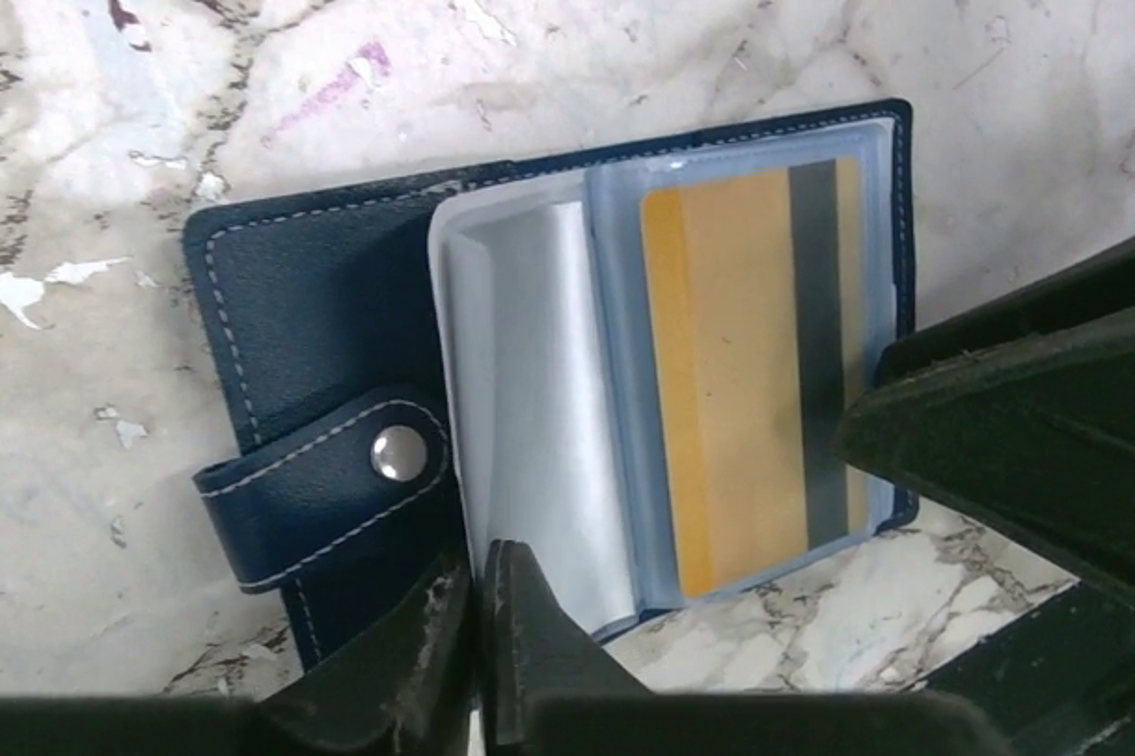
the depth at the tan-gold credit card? 16.0 cm.
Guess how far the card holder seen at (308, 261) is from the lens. 13.3 cm.
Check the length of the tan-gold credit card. 8.4 cm.
